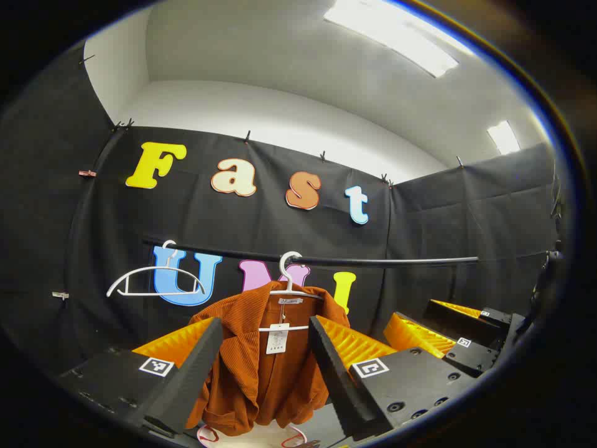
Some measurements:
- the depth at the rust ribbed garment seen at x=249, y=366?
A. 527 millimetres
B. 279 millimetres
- B
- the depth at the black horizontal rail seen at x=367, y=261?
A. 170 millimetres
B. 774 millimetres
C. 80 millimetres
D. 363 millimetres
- D
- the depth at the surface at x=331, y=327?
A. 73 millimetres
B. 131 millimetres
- B
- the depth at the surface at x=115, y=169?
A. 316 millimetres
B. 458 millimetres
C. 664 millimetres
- C
